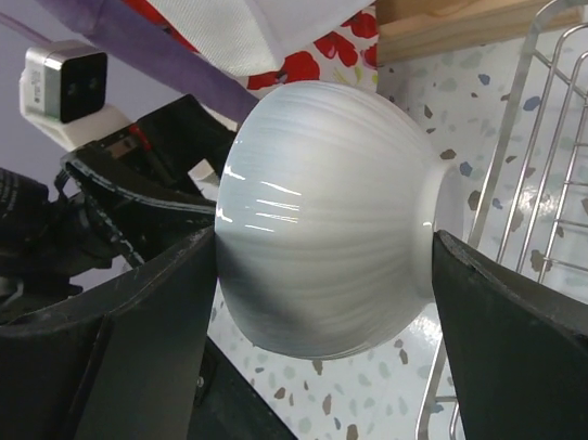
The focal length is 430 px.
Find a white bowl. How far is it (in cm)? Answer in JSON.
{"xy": [337, 191], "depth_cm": 13.1}
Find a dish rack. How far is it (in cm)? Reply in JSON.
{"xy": [572, 211], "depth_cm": 33.3}
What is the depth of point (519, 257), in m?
0.353
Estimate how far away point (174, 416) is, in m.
0.105
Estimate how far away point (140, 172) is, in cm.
27.4
